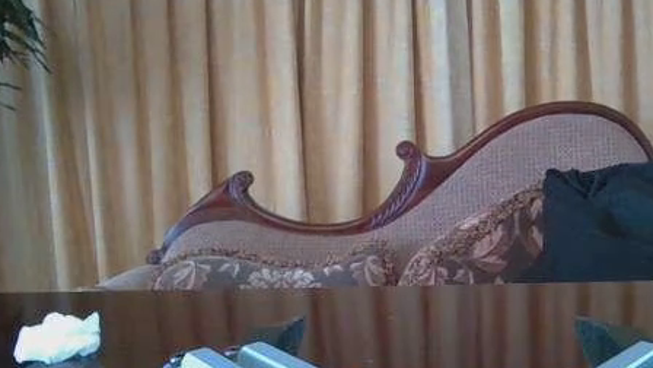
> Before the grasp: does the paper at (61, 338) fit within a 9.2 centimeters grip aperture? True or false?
True.
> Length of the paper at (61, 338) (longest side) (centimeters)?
6.5 centimeters.
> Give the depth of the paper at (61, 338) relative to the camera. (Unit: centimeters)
48.3 centimeters.
